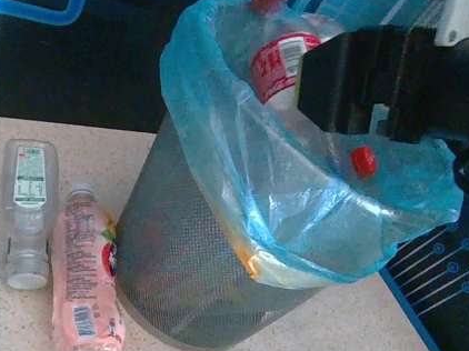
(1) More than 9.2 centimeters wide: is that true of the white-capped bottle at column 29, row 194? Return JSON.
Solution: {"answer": false}
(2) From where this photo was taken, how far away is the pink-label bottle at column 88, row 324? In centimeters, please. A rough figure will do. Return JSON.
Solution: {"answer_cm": 39}
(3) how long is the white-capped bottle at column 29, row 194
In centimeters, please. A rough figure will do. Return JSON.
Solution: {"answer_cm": 16}
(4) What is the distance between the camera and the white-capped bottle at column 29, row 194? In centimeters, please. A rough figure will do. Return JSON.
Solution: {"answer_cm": 44}
